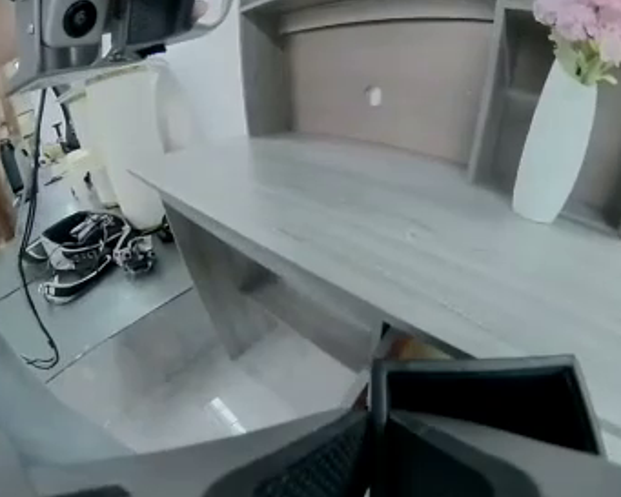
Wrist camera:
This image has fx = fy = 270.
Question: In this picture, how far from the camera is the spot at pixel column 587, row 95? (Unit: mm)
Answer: About 177 millimetres.

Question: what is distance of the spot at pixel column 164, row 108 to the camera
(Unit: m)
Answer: About 1.634 metres.

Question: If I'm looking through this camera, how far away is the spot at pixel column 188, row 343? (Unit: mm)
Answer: About 979 millimetres.

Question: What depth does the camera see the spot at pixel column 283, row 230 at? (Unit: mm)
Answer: About 283 millimetres.

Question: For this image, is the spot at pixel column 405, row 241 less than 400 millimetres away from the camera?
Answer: Yes.

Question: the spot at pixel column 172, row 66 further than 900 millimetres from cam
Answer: Yes.

